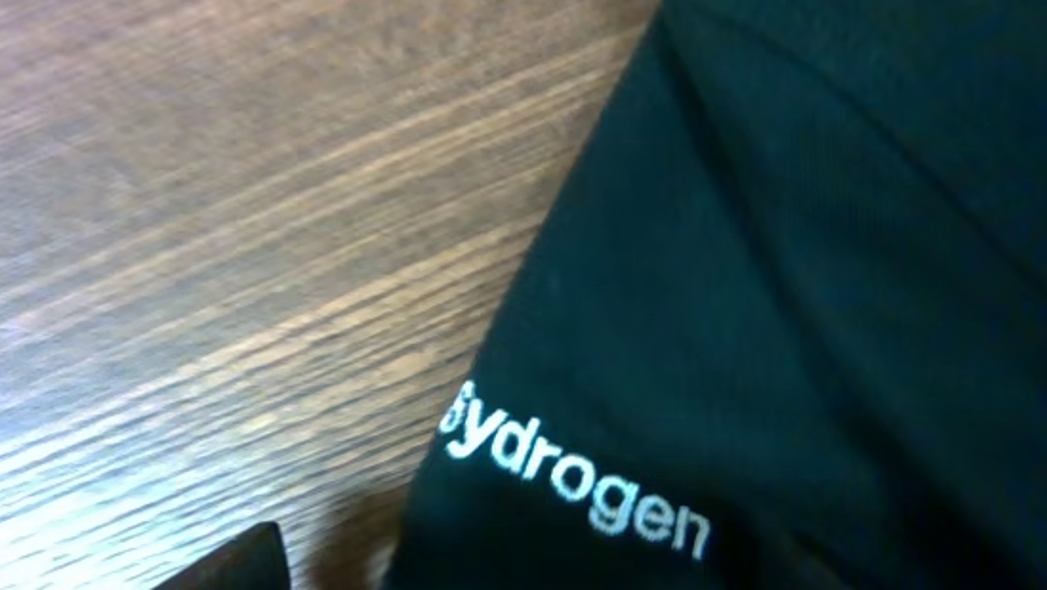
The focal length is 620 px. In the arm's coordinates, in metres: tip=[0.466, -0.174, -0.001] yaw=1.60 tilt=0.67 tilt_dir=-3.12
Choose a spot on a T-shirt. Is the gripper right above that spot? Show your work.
T-shirt: pixel (790, 463)
Where the gripper would land: (534, 555)
Error right in the picture ≈ 0.042 m
Error up in the picture ≈ 0.015 m
Picture right, in the arm's axes = (cos(yaw), sin(yaw)) = (cos(1.60), sin(1.60)) = (-0.029, 1.000)
Picture up, in the arm's axes = (-sin(yaw), cos(yaw)) = (-1.000, -0.029)
Move = error right × picture right + error up × picture up = 0.042 × (-0.029, 1.000) + 0.015 × (-1.000, -0.029) = (-0.016, 0.042) m
Goal = tip + move = (0.466, -0.174) + (-0.016, 0.042) = (0.450, -0.132) m
Distance to move = √((-0.016)² + 0.042²) = 0.045 m
Lined up (within 0.02 m)? 0.045 ≥ 0.02, so no
